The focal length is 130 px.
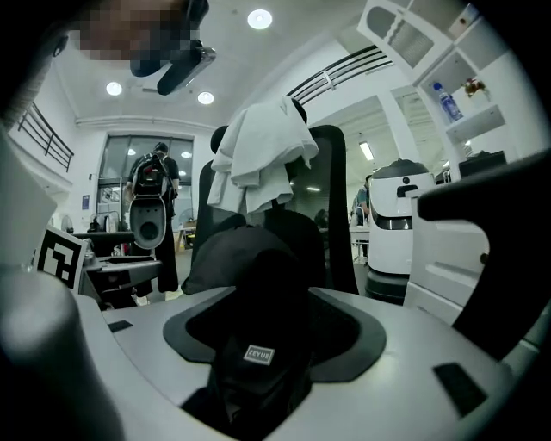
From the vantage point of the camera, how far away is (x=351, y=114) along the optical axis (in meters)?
1.74

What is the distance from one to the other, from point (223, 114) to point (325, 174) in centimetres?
578.0

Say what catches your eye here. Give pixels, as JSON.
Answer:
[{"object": "black bag", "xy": [241, 257]}]

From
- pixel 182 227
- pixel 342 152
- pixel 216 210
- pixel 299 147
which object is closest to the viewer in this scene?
pixel 299 147

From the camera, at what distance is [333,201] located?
27.6 cm

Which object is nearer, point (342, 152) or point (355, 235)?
point (342, 152)

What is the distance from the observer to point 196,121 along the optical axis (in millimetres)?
3568

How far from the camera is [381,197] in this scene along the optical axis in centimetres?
79.2

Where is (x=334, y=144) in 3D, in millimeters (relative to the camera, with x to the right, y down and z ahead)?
(156, -206, 294)

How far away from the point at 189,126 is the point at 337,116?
4681mm

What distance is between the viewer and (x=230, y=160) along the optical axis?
31.8 centimetres

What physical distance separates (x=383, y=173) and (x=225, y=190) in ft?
3.51

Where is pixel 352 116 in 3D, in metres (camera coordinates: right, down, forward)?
(1.516, -2.079, 1.904)

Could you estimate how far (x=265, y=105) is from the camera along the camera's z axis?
29.8cm

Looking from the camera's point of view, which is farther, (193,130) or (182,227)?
(193,130)

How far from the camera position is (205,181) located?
435mm

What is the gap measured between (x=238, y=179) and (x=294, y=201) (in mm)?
141

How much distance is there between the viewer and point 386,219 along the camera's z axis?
0.77 m
